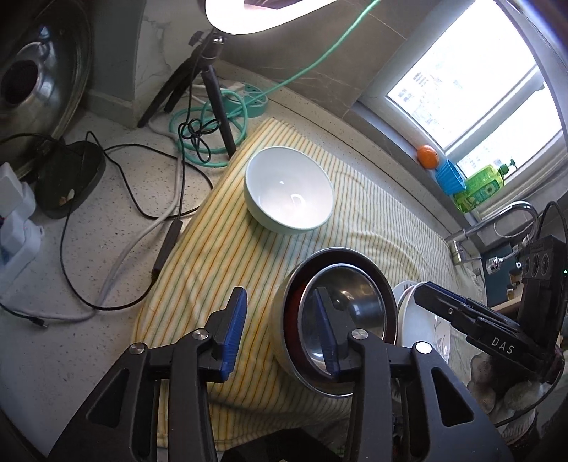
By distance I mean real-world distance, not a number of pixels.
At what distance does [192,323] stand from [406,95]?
28.96 inches

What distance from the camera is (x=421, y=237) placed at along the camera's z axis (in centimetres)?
43.5

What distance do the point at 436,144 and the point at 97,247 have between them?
87.0 centimetres

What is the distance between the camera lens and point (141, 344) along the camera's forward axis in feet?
0.215

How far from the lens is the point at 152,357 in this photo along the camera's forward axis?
64 millimetres

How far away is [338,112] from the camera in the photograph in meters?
0.467

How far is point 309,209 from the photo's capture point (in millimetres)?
263

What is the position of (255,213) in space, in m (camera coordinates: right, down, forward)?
(-0.025, -0.023, 0.224)

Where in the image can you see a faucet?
(484, 224)

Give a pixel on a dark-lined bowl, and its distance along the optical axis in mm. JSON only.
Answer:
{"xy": [284, 320], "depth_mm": 163}

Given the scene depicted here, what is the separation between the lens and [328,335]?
8.1 cm

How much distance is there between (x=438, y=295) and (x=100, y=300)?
1.098ft

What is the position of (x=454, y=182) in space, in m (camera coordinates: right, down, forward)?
(0.515, -0.159, 0.480)

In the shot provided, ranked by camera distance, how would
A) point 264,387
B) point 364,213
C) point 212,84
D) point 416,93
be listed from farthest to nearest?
1. point 416,93
2. point 364,213
3. point 212,84
4. point 264,387

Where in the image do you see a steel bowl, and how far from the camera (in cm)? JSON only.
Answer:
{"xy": [360, 306], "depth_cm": 21.2}

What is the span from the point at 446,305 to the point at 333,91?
49.4 cm

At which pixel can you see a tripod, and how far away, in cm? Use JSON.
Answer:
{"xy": [209, 82], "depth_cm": 21.6}

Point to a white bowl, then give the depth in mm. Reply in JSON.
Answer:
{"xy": [289, 192], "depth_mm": 271}

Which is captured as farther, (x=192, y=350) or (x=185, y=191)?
(x=185, y=191)

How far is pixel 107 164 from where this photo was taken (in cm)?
23.6

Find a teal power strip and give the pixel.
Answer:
(249,100)

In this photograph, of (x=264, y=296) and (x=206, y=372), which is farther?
(x=264, y=296)

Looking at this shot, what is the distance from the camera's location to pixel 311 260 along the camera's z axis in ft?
0.615
